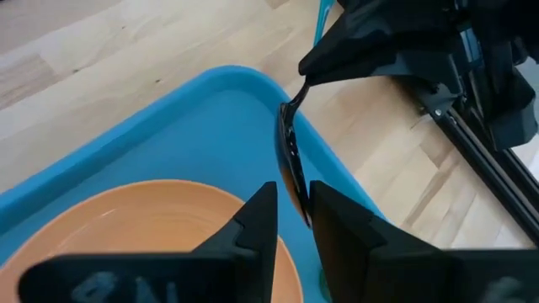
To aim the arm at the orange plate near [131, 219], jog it 13.2 cm left and 8.5 cm down.
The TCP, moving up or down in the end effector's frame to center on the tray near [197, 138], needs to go 3.5 cm down.
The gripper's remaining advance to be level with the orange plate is 10.9 cm.
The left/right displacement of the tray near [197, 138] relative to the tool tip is 8.7 cm left.
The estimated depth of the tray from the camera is 29.5 cm.
